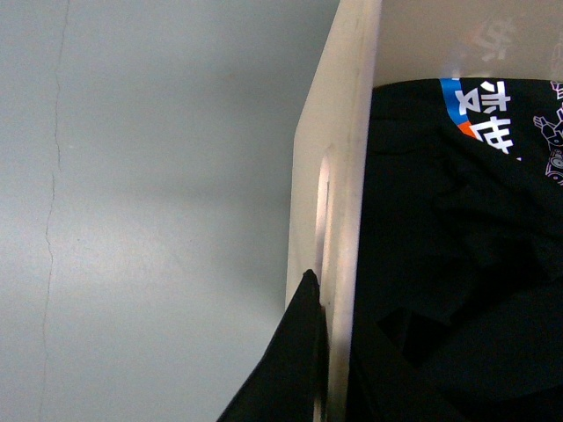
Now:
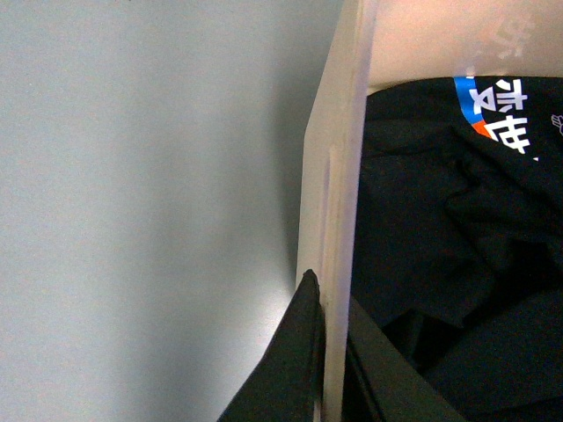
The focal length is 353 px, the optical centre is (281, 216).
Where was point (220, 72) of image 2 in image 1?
[194, 22]
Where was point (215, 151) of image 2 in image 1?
[190, 116]
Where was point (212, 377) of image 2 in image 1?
[191, 371]
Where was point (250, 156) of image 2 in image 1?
[230, 122]
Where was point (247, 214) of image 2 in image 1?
[228, 190]
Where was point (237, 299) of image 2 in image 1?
[217, 285]
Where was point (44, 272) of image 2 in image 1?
out of view
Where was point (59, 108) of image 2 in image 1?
out of view
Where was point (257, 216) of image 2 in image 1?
[239, 191]
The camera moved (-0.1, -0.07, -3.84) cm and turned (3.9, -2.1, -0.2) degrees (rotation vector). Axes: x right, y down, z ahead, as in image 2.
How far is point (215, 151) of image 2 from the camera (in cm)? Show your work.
Same point in image 1: (190, 116)
Lens distortion: small
Without the rotation = (190, 116) rotated by (-3.9, 2.1, 0.2) degrees = (205, 142)
Parallax in x = 205 - 215 = -10 px
Pixels from centre = 205 - 281 = -76 px
Depth = (focal length * move right - pixels from centre * move ahead) / parallax = (353 * (-0.1) - (-76) * (-3.84)) / (-10) = (-35.3 - 291.84) / (-10) = -327.14 / (-10) = 32.7 cm
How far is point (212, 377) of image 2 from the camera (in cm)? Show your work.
Same point in image 1: (191, 371)
Lens distortion: small
Without the rotation = (191, 371) rotated by (-3.9, 2.1, 0.2) degrees = (201, 399)
Parallax in y = 399 - 377 = 22 px
Pixels from centre = 399 - 216 = 183 px
Depth = (focal length * move down - pixels from centre * move ahead) / parallax = (353 * (-0.07) - 183 * (-3.84)) / 22 = (-24.71 - (-702.72)) / 22 = 678.01 / 22 = 30.8 cm
